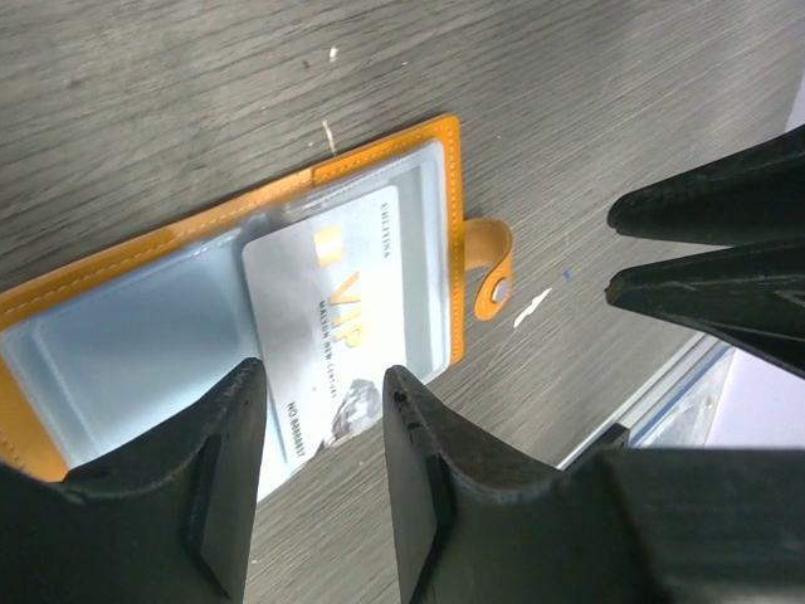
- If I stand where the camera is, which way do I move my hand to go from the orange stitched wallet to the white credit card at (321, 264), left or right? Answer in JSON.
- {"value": "right"}
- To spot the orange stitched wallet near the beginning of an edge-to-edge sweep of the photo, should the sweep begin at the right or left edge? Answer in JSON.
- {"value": "left"}
